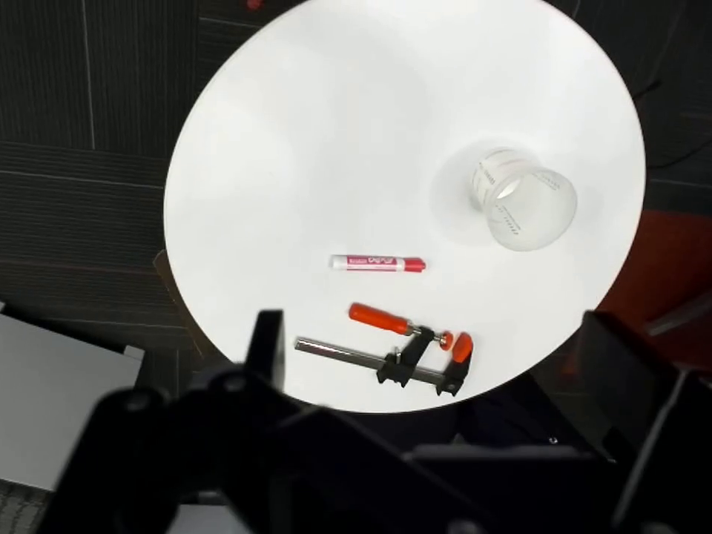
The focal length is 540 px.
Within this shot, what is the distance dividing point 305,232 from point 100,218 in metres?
0.878

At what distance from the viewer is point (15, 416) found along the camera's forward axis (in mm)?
1162

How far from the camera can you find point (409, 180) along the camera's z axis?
0.660 m

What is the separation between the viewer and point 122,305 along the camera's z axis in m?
1.466

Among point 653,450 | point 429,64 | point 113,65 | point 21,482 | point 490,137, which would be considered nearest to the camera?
point 653,450

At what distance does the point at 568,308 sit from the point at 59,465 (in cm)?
106.6

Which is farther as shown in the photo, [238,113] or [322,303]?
[322,303]

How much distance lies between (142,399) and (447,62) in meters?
0.567

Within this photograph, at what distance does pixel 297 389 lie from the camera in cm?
81.3

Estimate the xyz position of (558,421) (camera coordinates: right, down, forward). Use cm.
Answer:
(32.0, 24.6, 88.4)

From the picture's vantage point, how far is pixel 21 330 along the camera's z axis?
135.6 cm

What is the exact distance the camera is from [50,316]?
1.457 meters

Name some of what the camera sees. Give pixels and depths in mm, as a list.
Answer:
- red-and-black clamp [397, 368]: 787 mm
- cup [520, 200]: 613 mm

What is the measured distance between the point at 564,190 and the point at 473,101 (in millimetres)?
147

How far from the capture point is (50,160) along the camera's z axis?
49.18 inches

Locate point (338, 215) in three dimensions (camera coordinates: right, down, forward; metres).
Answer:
(-0.022, -0.064, 0.674)

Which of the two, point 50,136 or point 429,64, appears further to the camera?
point 50,136

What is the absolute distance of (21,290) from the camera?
4.617 feet
